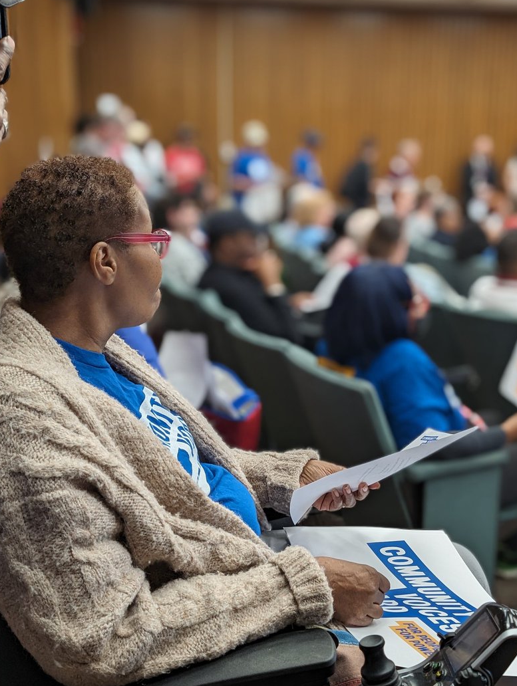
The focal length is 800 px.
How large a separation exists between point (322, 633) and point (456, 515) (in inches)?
43.9

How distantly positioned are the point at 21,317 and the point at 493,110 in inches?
562

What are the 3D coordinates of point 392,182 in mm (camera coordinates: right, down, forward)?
(2006, -2408, 11993)

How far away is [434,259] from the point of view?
6164 mm

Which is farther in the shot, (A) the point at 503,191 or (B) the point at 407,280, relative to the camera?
(A) the point at 503,191

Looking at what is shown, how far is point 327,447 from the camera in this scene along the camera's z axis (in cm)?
227

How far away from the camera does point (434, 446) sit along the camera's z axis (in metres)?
1.11

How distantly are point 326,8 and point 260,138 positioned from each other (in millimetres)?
4148

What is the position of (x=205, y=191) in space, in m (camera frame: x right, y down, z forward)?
(-0.49, -1.39, 7.34)

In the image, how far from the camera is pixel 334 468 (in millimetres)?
1422

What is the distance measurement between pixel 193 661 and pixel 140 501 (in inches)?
8.3

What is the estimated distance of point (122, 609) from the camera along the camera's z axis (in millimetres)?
948

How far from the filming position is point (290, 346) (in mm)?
2353

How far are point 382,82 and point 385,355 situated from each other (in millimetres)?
12355

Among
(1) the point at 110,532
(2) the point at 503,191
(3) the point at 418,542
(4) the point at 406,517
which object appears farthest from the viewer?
(2) the point at 503,191

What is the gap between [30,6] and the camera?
5.48m

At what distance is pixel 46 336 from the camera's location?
3.54 feet

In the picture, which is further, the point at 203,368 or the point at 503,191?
the point at 503,191

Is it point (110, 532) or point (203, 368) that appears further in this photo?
point (203, 368)

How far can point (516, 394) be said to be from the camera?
241cm

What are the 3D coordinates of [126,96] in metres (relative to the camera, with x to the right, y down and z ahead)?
(-2.14, -4.00, 13.03)

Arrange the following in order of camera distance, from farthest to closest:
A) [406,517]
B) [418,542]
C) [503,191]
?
1. [503,191]
2. [406,517]
3. [418,542]

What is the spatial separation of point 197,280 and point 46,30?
11.6ft
